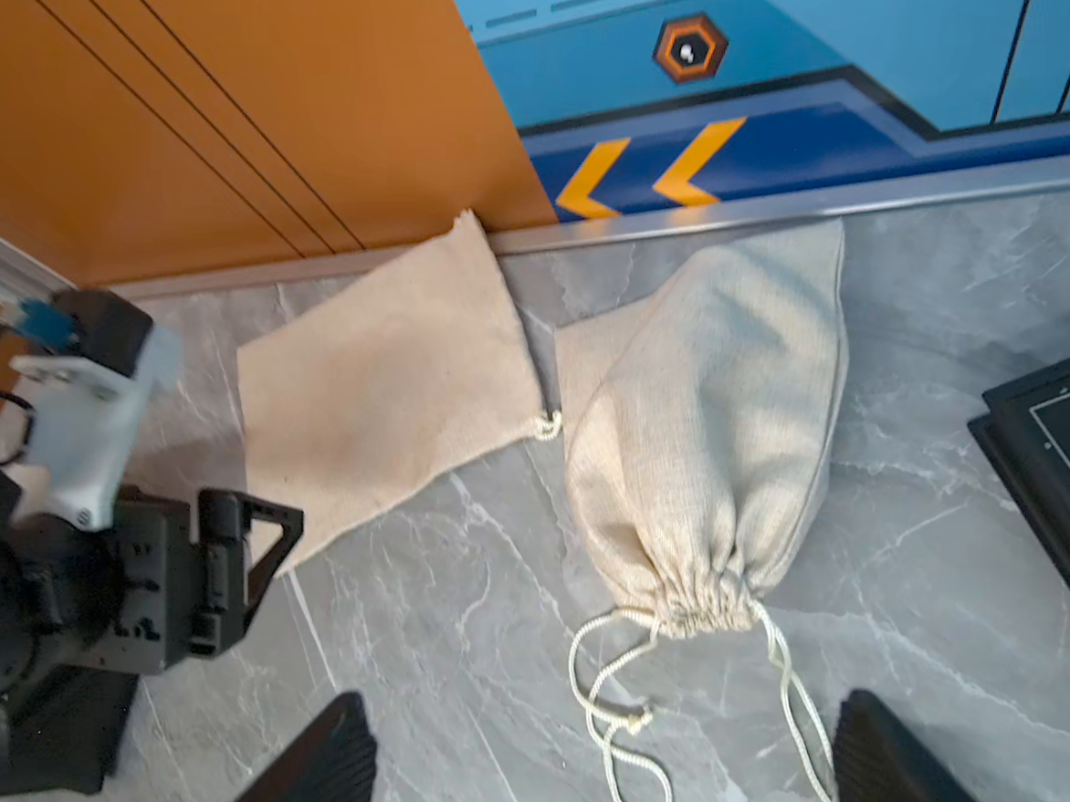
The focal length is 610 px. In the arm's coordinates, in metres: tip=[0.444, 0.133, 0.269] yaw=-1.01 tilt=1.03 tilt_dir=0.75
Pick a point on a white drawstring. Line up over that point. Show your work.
White drawstring: pixel (642, 618)
Where the gripper would land: (755, 755)
Error right in the picture ≈ -0.043 m
Error up in the picture ≈ 0.052 m
Picture right, in the arm's axes = (cos(yaw), sin(yaw)) = (cos(-1.01), sin(-1.01)) = (0.532, -0.847)
Picture up, in the arm's axes = (-sin(yaw), cos(yaw)) = (0.847, 0.532)
Move = error right × picture right + error up × picture up = -0.043 × (0.532, -0.847) + 0.052 × (0.847, 0.532) = (0.021, 0.064) m
New position = tip + move = (0.444, 0.133) + (0.021, 0.064) = (0.465, 0.197) m
Distance to move = √(0.021² + 0.064²) = 0.067 m
Lined up to begin with (within 0.02 m)? 0.067 ≥ 0.02, so no
